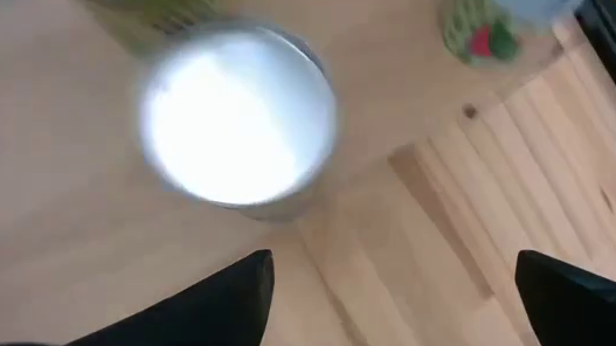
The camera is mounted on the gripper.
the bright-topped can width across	66 mm.
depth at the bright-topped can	130 mm.
